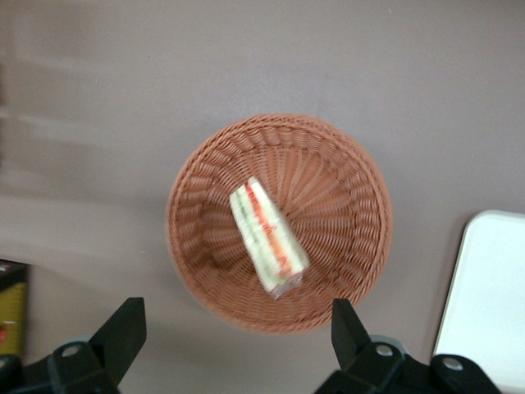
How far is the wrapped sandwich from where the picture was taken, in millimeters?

356mm

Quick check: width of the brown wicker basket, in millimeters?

291mm

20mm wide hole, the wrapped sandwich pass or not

No

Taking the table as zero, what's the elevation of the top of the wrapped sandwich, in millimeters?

128mm

